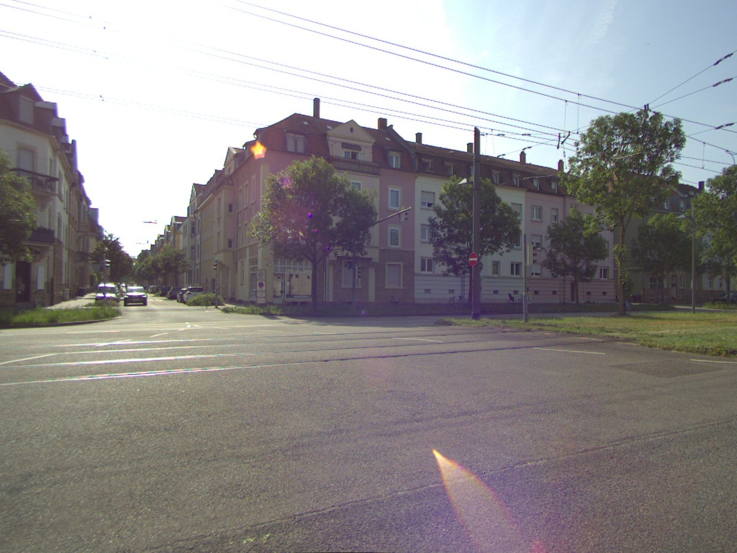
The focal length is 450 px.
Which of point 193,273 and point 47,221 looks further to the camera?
point 193,273

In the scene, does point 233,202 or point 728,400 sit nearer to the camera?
point 728,400

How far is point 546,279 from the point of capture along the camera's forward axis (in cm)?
5309

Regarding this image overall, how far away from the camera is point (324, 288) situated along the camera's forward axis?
39013 mm

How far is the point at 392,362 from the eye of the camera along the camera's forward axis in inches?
322

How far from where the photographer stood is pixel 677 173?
2583 centimetres

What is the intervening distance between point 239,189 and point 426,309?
2179 centimetres

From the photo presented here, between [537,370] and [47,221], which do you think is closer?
[537,370]

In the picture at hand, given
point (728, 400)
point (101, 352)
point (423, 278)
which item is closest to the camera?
point (728, 400)

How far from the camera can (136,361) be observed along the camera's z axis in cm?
755

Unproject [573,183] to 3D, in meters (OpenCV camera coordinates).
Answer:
(12.66, -5.55, 28.81)

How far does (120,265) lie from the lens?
5690 cm

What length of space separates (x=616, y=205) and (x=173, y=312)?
25883 mm

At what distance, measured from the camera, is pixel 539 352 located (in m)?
9.84

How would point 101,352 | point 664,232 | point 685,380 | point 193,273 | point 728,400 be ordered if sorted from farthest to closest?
point 193,273 > point 664,232 > point 101,352 > point 685,380 > point 728,400

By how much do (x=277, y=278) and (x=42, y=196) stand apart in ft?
62.2

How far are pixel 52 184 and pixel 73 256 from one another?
2120 centimetres

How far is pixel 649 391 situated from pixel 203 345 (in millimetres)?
8290

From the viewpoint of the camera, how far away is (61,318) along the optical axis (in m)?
20.9

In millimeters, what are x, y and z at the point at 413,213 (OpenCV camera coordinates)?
(4311, -5858, 44042)

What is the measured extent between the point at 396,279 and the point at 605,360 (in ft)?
112

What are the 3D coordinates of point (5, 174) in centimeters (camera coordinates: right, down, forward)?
(-1740, -469, 2094)

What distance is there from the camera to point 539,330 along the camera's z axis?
14.5 meters
